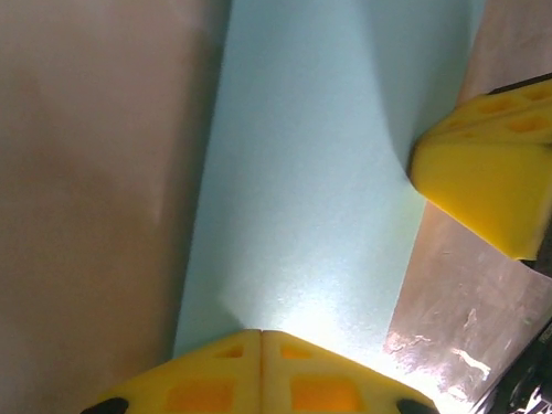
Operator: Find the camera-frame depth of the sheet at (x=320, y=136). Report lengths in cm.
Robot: approx. 9.9 cm
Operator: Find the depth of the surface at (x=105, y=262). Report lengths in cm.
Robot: approx. 7.1 cm
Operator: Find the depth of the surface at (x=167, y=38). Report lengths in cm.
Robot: approx. 6.6 cm
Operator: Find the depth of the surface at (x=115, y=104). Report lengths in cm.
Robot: approx. 6.4 cm
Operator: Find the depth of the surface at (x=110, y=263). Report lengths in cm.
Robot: approx. 7.2 cm
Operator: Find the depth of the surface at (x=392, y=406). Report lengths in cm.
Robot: approx. 6.4 cm
